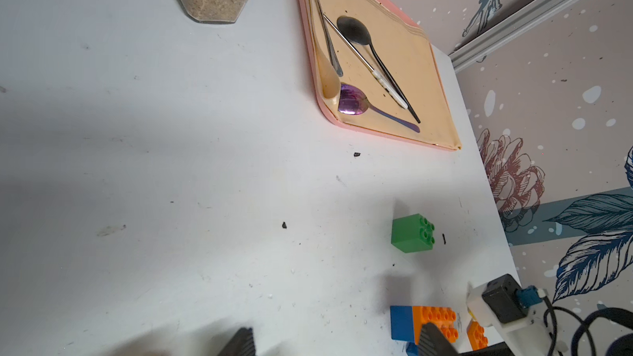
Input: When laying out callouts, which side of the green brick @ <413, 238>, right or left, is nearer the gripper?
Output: left
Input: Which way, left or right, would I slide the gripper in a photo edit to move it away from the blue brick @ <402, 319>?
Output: left
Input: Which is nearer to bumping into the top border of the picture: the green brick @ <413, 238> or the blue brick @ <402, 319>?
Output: the green brick
